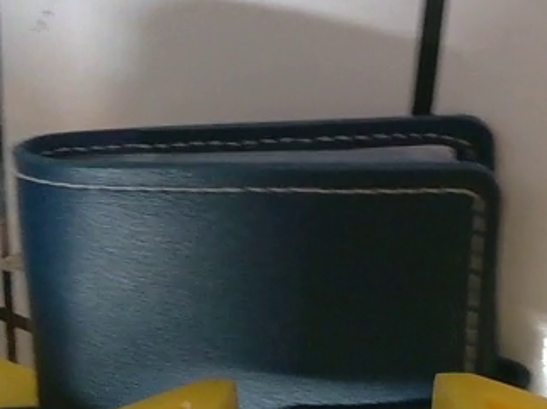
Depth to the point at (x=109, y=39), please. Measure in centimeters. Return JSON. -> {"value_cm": 13.4}
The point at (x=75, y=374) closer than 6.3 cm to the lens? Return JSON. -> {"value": false}
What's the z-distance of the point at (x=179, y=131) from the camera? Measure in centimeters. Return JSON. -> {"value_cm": 11.0}
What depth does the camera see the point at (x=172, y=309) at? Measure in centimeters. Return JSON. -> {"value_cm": 10.4}
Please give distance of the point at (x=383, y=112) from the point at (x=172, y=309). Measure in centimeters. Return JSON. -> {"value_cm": 4.6}
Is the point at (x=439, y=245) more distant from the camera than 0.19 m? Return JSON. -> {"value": false}
